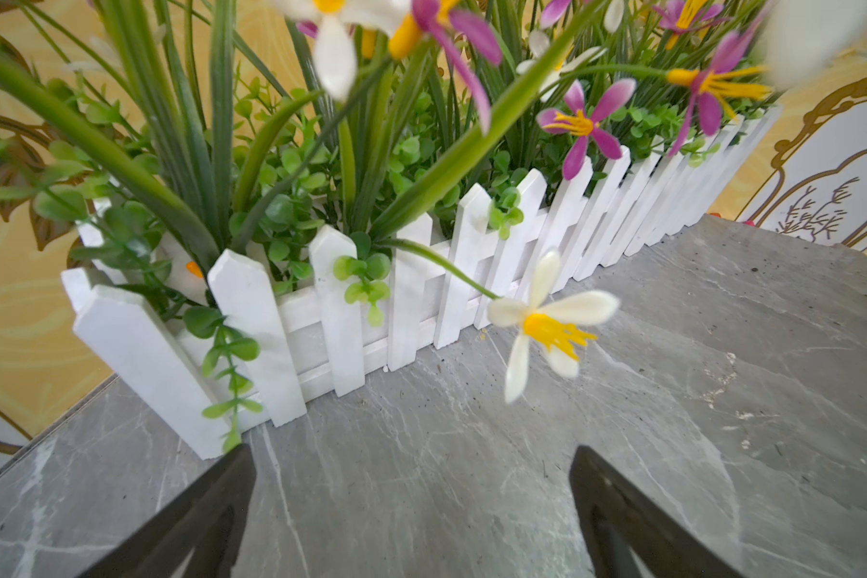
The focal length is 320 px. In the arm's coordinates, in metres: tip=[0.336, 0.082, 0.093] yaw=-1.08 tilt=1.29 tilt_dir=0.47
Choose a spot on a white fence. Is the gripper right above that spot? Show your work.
White fence: pixel (322, 348)
Going straight down, the gripper lands at: (396, 536)
Error right in the image ~ -0.042 m
Error up in the image ~ 0.068 m
Image right, in the arm's axes = (cos(yaw), sin(yaw)) = (cos(-1.08), sin(-1.08)) = (0.471, -0.882)
Image up, in the arm's axes = (-sin(yaw), cos(yaw)) = (0.882, 0.471)
Move = error right * image right + error up * image up = -0.042 * (0.471, -0.882) + 0.068 * (0.882, 0.471) = (0.040, 0.069) m
Goal = tip + move = (0.336, 0.082) + (0.040, 0.069) = (0.376, 0.151) m
Distance to move = sqrt(0.040**2 + 0.069**2) = 0.080 m
Lined up (within 0.02 m)? 0.080 >= 0.02, so no
